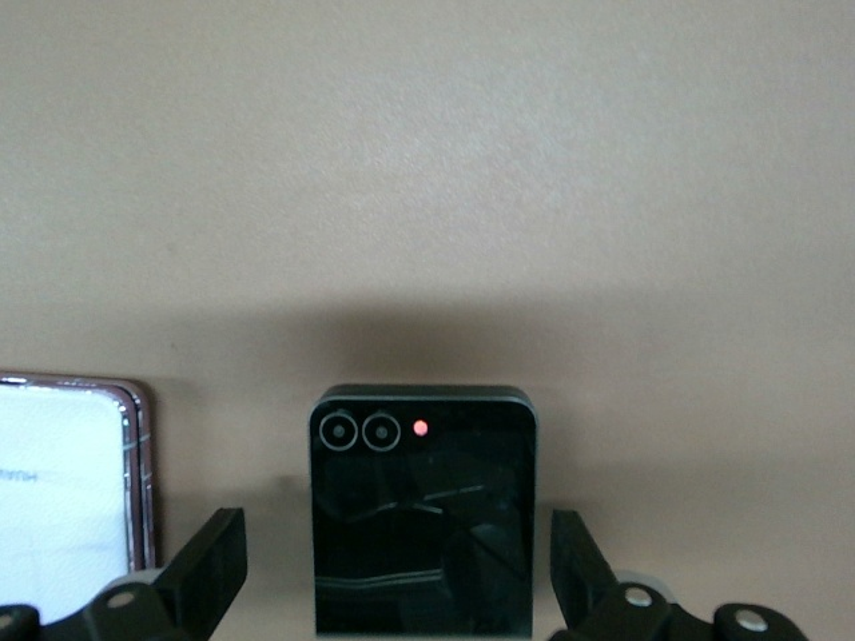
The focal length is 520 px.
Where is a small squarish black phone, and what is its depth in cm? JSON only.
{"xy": [424, 514], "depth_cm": 15.8}
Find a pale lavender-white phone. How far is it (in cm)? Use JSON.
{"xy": [67, 481], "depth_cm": 16.2}
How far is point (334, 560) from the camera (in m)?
0.160
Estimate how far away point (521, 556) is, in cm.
16.0
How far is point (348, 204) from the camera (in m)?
0.163
